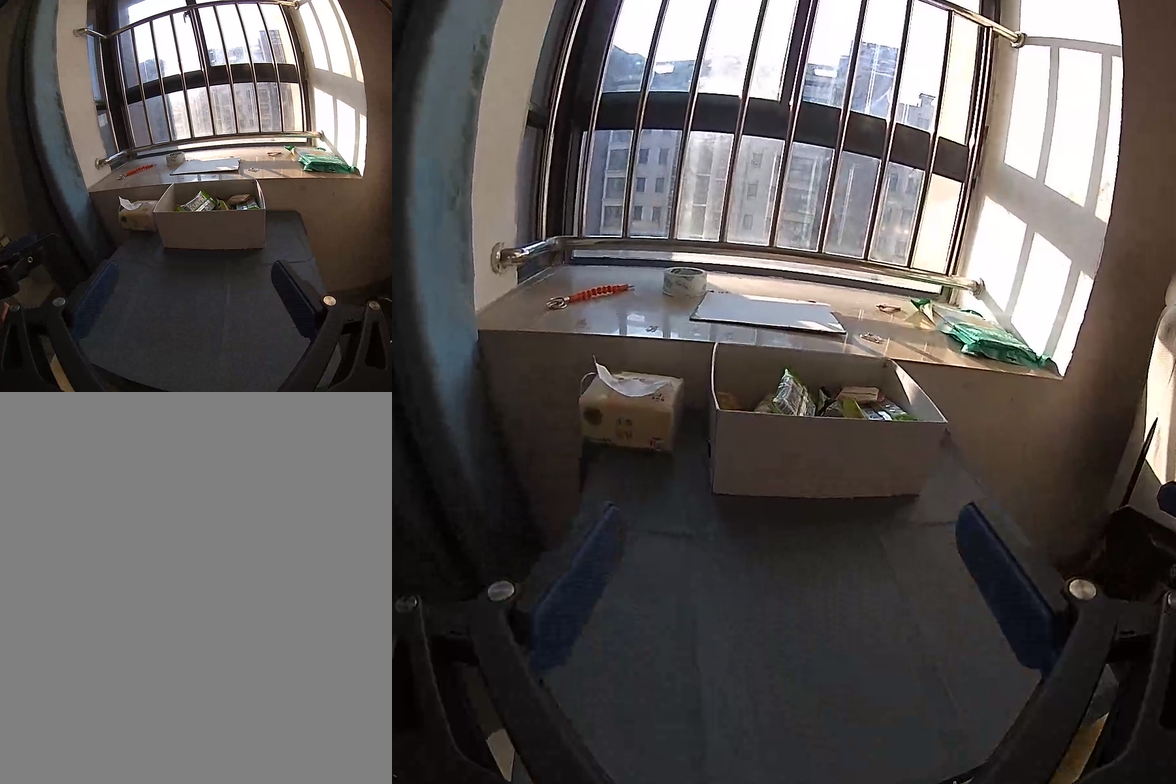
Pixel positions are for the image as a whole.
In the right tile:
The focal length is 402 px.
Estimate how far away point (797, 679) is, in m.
0.274
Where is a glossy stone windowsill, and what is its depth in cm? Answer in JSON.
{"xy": [593, 321], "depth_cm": 61.5}
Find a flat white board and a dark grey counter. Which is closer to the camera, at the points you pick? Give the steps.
Flat white board: at (769, 314), depth ≈ 75.4 cm
Dark grey counter: at (775, 621), depth ≈ 32.5 cm
Comparison: 32.5 < 75.4
Closer: dark grey counter
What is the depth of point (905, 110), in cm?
85.3
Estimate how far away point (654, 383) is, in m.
0.520
